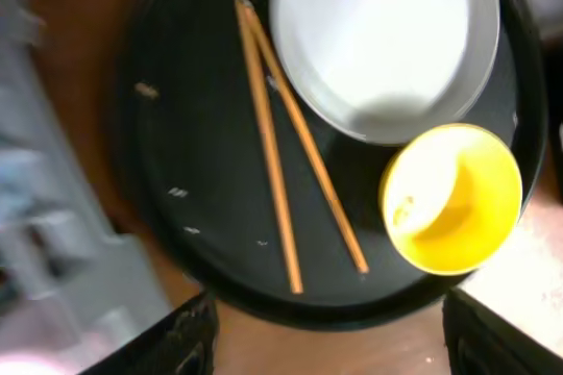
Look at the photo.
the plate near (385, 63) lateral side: Right.
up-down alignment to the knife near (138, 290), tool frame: Not visible.
